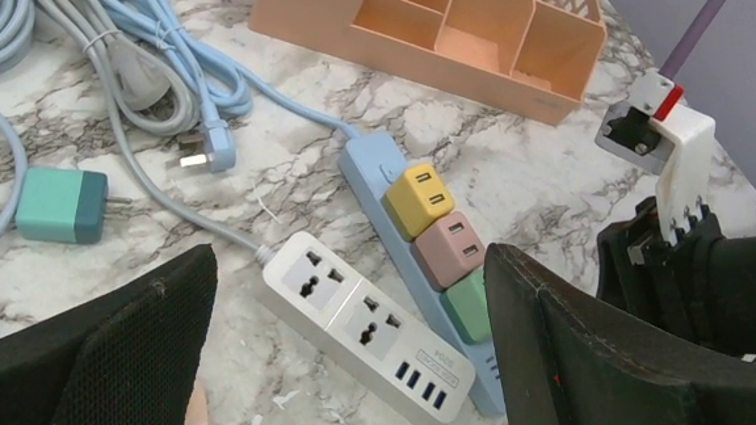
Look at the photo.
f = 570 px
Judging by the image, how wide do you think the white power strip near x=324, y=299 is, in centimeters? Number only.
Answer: 5.4
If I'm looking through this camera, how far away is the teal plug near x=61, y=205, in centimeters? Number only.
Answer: 34.0
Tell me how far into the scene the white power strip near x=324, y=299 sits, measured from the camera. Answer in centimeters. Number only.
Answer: 37.1
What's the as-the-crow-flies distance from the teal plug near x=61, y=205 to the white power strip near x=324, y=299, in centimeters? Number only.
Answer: 17.1
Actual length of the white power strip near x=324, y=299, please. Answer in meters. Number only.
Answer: 0.155
